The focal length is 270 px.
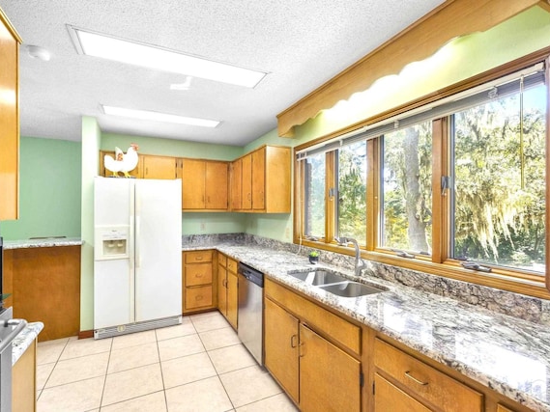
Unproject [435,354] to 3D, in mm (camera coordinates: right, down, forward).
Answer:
(582, 541, 984)

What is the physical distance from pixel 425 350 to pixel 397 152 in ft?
4.84

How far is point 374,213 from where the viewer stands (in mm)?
2233

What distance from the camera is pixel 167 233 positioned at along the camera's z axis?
3.30 metres

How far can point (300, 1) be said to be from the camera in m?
1.37

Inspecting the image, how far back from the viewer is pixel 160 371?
2370 mm

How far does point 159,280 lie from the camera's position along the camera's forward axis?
3.25 meters

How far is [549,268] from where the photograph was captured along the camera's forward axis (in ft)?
3.99

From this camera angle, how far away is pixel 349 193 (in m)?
2.56

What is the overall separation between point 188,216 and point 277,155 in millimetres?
1921

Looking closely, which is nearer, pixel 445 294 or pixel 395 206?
pixel 445 294

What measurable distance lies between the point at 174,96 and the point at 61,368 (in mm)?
2724

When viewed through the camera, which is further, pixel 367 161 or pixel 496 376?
pixel 367 161

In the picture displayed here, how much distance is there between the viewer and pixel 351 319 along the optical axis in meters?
1.42

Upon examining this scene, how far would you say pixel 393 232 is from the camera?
6.92ft

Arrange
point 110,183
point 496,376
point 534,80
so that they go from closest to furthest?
point 496,376 < point 534,80 < point 110,183

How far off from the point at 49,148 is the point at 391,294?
4978mm

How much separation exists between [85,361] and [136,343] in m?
0.47

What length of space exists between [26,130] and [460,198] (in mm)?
5036

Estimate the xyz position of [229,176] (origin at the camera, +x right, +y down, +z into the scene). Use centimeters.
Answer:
(-74, -48, 430)

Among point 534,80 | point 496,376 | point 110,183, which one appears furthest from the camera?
point 110,183

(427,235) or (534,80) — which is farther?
(427,235)

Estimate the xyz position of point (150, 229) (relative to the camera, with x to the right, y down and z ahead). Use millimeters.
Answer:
(-1511, 280, 3197)
